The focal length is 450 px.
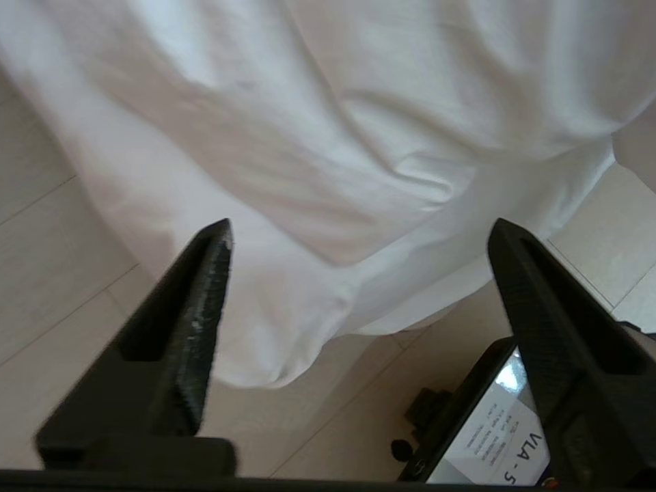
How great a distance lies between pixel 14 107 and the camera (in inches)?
29.47

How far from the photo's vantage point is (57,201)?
0.71 meters

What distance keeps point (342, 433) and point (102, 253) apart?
1.551 feet

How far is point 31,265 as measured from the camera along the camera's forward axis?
677 mm

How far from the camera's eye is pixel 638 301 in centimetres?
78.4

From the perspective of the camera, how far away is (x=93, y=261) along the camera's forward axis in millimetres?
694

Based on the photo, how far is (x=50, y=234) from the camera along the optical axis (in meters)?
0.69

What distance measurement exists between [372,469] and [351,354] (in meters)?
0.17

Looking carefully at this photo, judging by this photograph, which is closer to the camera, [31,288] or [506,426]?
[506,426]

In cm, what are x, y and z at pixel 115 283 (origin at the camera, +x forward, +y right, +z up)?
(68.8, -33.2, -5.9)

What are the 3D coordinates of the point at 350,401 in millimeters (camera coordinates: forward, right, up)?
(700, 37, -247)

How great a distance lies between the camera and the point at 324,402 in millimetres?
691

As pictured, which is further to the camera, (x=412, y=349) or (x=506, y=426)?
(x=412, y=349)

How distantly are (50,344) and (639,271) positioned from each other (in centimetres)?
98.8

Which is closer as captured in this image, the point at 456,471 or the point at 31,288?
the point at 456,471

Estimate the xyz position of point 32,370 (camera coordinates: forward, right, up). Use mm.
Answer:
(634, -429, -182)

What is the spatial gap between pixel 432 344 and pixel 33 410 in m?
0.61

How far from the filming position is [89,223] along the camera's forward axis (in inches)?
28.06

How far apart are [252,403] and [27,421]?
0.32 m

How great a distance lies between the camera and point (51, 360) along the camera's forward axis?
64.1cm

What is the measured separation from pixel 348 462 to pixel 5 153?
745 millimetres
